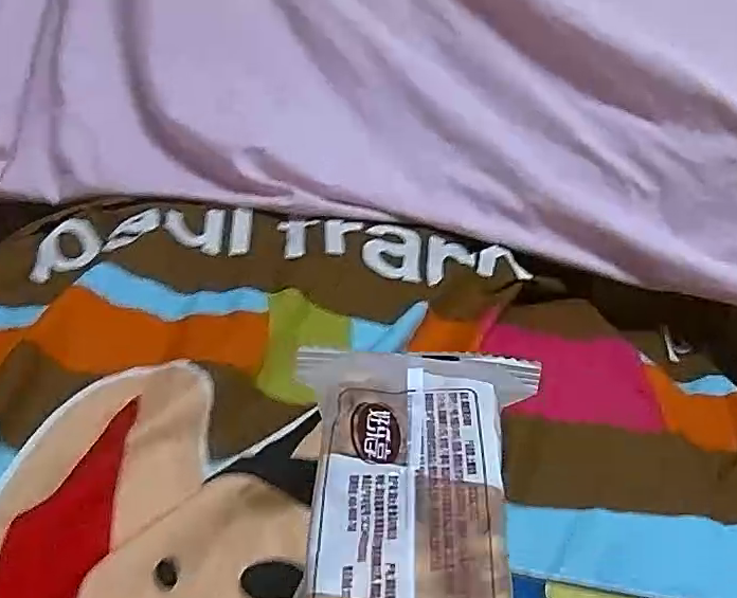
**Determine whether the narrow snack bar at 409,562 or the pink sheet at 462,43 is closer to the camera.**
narrow snack bar

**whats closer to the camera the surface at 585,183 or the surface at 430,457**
surface at 430,457

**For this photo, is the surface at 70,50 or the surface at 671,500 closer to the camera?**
surface at 671,500

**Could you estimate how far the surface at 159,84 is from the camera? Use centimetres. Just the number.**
69.0

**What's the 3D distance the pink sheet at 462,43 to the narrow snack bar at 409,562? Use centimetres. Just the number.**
61.4

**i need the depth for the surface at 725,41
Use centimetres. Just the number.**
62.2

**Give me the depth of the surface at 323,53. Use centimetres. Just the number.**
69.5

